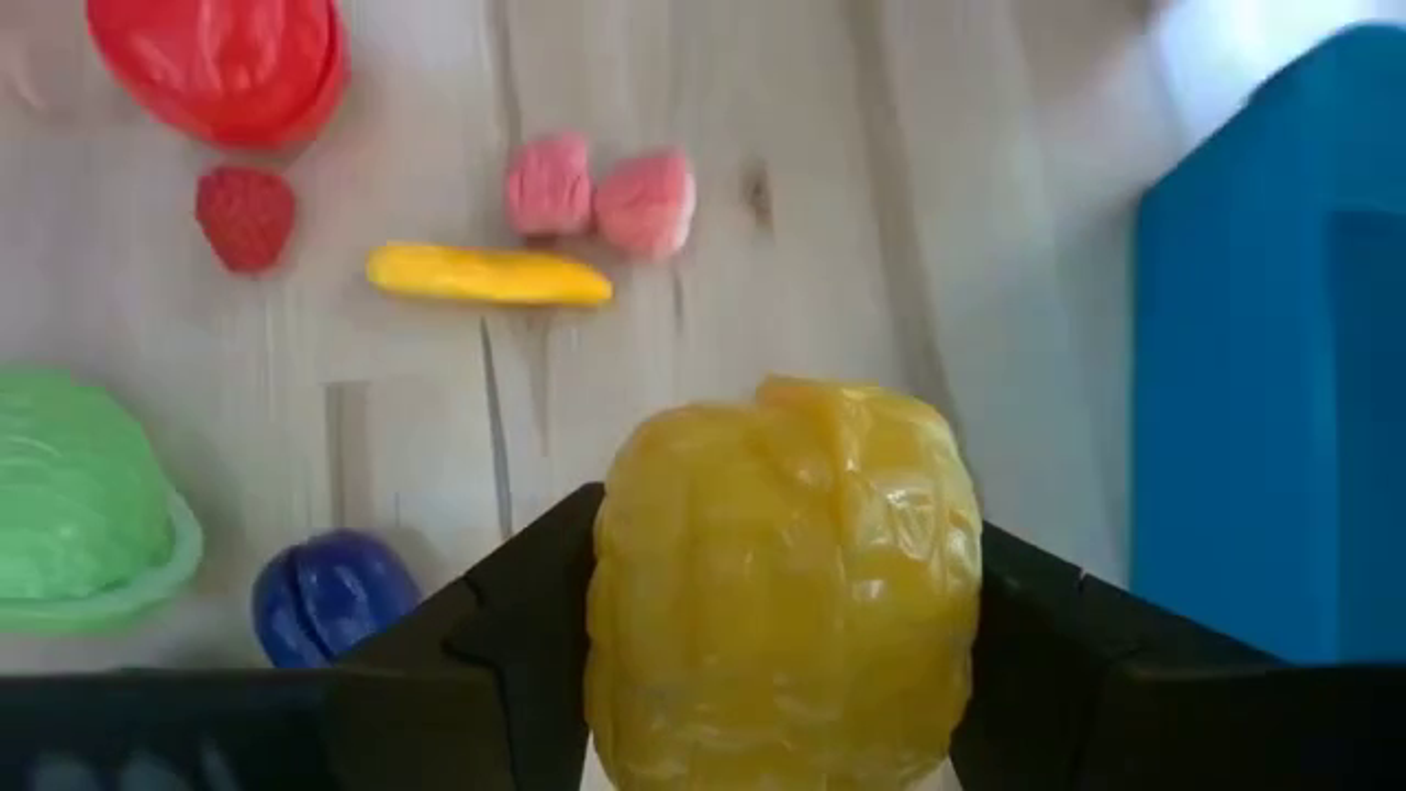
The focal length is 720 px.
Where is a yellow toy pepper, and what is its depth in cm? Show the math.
Location: (785, 583)
Endpoints: (589, 584), (980, 584)
Apparent size = 980 - 589 = 391 px
True size ≈ 4.3 cm
Depth = focal length * true size / apparent size = 720 * 4.3 / 391 = 7.9 cm
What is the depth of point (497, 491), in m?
0.194
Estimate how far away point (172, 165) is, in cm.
19.7
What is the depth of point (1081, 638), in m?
0.062
